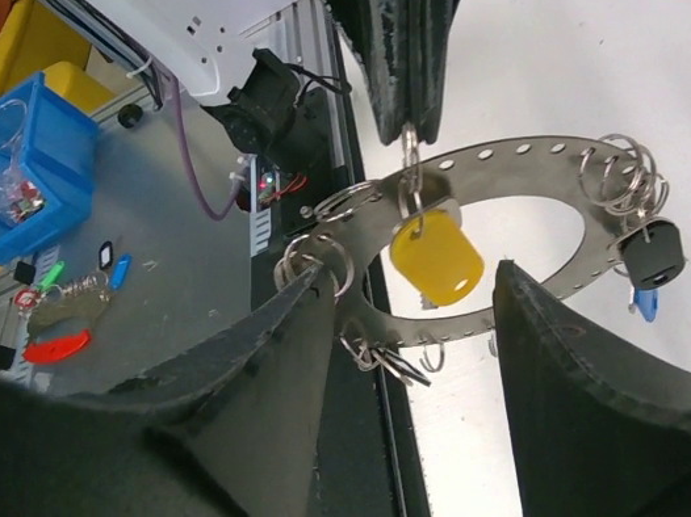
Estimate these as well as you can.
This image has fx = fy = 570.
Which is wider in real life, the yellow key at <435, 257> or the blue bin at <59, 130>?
The blue bin.

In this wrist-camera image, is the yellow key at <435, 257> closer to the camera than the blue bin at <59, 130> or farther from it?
Closer.

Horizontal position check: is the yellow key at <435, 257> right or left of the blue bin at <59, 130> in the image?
Right.

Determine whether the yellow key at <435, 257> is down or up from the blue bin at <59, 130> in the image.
Down.

